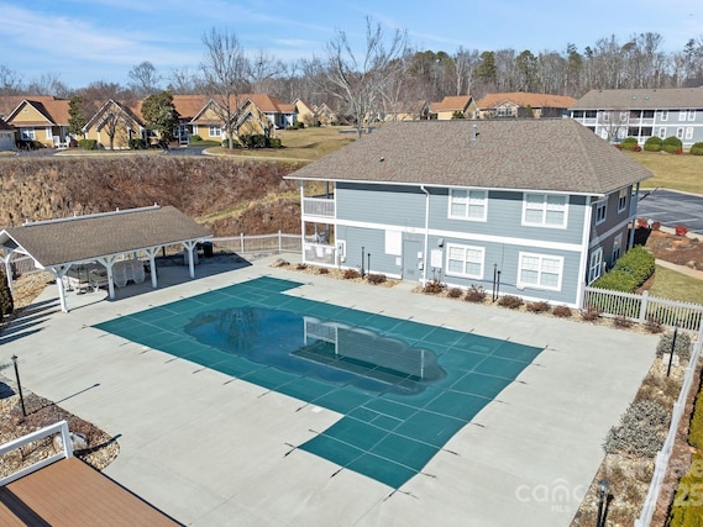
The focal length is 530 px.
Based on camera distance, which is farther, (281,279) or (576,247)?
(281,279)

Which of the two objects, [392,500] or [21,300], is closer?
[392,500]

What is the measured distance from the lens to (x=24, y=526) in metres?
9.61

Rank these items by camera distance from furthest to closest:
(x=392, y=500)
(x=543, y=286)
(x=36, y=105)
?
(x=36, y=105), (x=543, y=286), (x=392, y=500)

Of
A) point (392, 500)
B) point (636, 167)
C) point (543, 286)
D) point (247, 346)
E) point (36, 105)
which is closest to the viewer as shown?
point (392, 500)

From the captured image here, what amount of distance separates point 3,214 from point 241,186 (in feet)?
65.0

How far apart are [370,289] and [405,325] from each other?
16.4 ft

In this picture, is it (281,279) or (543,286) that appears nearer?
(543,286)

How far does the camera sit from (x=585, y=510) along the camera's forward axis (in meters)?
11.0

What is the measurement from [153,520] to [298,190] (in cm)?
3974

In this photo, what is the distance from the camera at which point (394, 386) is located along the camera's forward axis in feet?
53.9

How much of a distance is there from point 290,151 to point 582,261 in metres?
40.7

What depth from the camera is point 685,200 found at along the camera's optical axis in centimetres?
4466

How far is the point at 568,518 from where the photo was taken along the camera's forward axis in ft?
35.4

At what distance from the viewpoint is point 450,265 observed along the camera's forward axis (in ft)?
84.5

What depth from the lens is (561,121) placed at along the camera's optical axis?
2605cm

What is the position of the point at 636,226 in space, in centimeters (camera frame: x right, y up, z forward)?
(1801, 234, 3420)

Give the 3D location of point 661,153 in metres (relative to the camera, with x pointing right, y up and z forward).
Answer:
(36.12, 12.82, 63.22)

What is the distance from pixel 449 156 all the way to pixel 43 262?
61.9ft

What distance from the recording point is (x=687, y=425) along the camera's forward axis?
46.2 ft

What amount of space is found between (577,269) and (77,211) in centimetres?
3937

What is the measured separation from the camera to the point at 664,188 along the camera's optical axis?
5016 centimetres

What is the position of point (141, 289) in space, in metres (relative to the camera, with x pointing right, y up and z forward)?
(-10.44, -1.29, 26.31)
